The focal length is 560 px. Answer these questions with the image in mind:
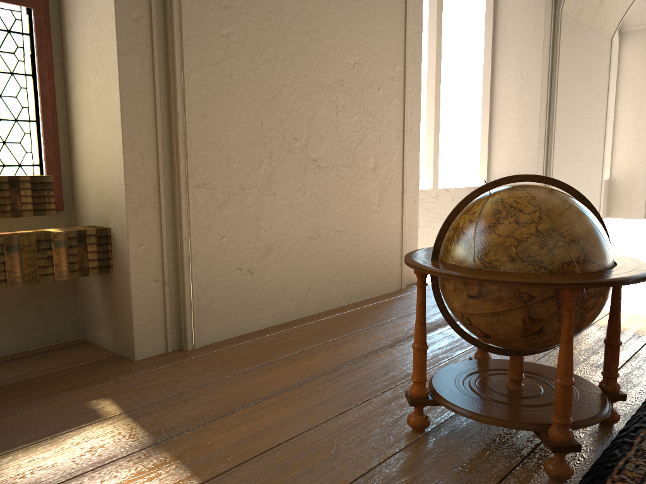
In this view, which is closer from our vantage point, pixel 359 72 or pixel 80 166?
pixel 80 166

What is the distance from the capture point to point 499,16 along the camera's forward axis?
10054 mm

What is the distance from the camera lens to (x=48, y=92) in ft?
14.7

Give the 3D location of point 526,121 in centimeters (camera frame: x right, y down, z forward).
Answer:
(362, -235, 995)

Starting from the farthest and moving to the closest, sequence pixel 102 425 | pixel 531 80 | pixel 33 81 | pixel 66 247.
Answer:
pixel 531 80, pixel 33 81, pixel 66 247, pixel 102 425

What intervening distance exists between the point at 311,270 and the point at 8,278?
8.90 ft

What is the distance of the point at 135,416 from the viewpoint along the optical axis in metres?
3.37

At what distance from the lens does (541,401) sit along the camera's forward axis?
9.87ft

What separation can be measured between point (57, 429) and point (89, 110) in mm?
2459

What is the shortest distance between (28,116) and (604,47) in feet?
37.5

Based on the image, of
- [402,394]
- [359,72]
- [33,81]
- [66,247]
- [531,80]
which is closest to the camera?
[402,394]

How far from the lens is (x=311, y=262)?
5627 mm

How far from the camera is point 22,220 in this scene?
177 inches

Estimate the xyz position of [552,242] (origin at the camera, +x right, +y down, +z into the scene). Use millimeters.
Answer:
(1087, -49, 2652)

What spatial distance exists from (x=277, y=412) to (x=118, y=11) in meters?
3.01

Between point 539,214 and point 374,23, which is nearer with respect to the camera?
point 539,214

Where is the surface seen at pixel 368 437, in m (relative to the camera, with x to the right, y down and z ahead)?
(0.25, 1.03, 3.11)

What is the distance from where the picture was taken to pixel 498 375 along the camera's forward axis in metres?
3.39

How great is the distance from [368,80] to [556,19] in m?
5.67

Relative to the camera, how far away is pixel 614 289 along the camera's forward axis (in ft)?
10.3

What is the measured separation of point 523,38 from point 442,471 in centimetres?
906

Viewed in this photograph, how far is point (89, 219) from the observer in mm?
4597

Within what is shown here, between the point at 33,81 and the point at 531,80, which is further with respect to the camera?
the point at 531,80
